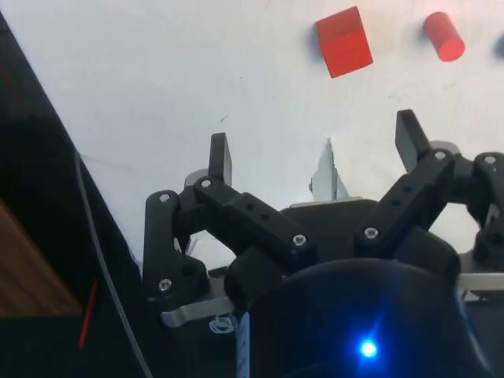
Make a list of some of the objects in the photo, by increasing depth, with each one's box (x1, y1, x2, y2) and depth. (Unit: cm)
- red cylinder: [424, 12, 465, 61]; 50.9 cm
- red cube: [316, 6, 372, 78]; 52.0 cm
- brown wooden board: [0, 200, 82, 317]; 106.6 cm

